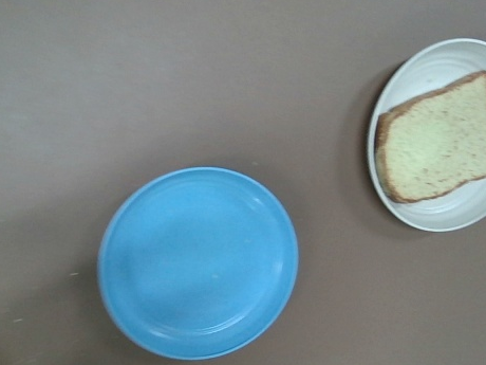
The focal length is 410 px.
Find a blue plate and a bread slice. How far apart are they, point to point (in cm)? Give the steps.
Blue plate: pixel (198, 258), depth ~ 42.4 cm
Bread slice: pixel (435, 140), depth ~ 43.6 cm
Gap across the image ~ 28.4 cm
Depth gap = 43.6 - 42.4 = 1.2 cm
Total distance = sqrt(gap across the image**2 + depth gap**2) = sqrt(28.4**2 + 1.2**2) = 28.4 cm
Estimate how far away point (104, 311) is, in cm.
42.3
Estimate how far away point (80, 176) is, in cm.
38.9
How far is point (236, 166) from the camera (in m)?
0.416
